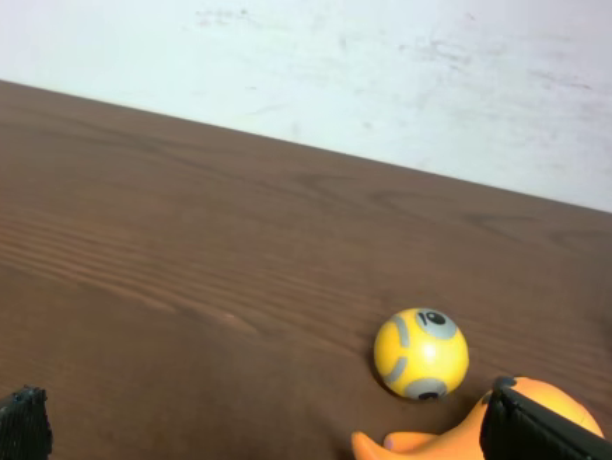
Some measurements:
Prompt: Find the left/right offset of the yellow ball relative to the tips of the gripper. In centimeters, please. Round it.
Response: Right by 10 centimeters.

